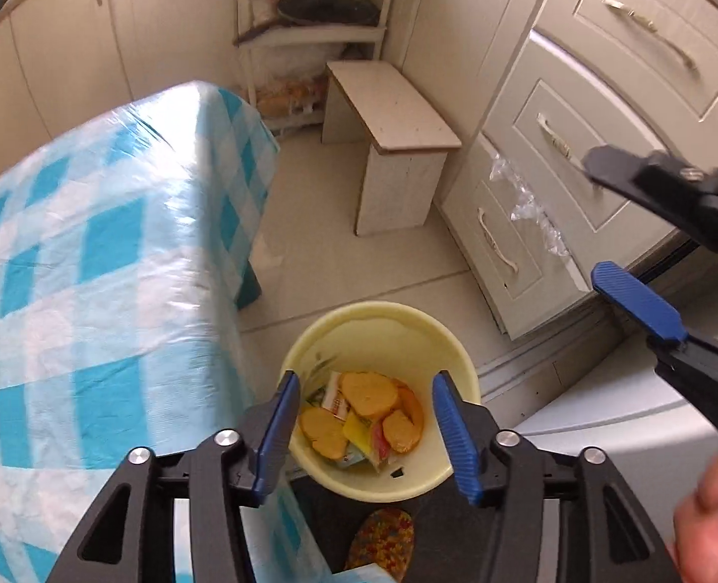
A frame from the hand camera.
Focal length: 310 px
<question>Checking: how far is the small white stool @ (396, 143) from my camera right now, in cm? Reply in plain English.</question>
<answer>48.1 centimeters from the camera.</answer>
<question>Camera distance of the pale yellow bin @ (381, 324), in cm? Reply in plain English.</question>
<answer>Around 36.2 centimeters.</answer>
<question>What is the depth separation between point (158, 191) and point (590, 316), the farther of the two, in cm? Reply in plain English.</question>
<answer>Just about 54.2 centimeters.</answer>
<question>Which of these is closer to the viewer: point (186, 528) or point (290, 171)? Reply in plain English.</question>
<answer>Pretty sure it's point (186, 528).</answer>
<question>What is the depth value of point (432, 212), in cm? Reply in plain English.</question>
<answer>Approximately 76.3 centimeters.</answer>
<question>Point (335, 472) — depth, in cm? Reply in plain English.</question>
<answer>The camera is 34.7 centimeters from point (335, 472).</answer>
